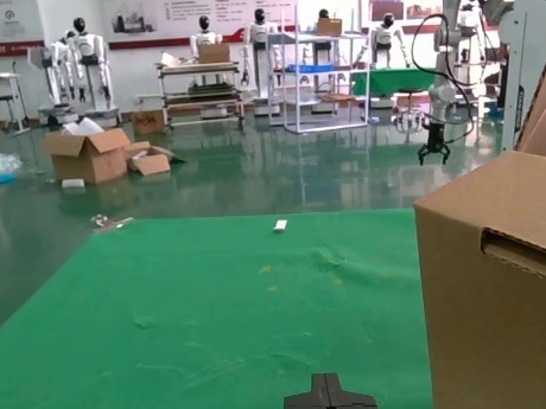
the point at (151, 13) z-depth: 19 ft
nearer to lens (the point at (285, 359) / the point at (467, 358)): the point at (467, 358)
the point at (75, 30)/the point at (165, 314) farther from lens: the point at (75, 30)
depth to the point at (259, 115): 19 ft
camera depth of the point at (380, 58): 18 ft
d(the point at (75, 30), the point at (380, 58)): 12 ft
